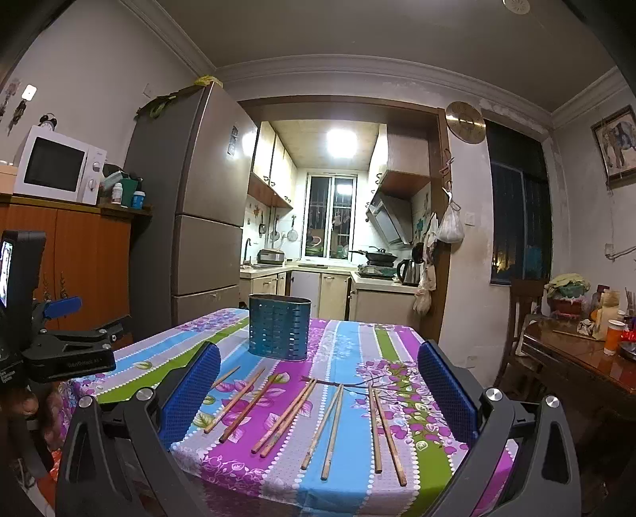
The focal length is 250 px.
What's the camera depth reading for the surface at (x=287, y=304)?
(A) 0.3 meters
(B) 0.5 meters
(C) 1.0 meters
(B)
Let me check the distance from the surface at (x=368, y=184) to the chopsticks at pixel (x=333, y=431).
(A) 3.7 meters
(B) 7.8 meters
(A)
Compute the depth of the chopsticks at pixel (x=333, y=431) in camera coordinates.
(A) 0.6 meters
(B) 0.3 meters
(B)
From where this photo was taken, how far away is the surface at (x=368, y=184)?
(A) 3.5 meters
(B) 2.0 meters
(A)
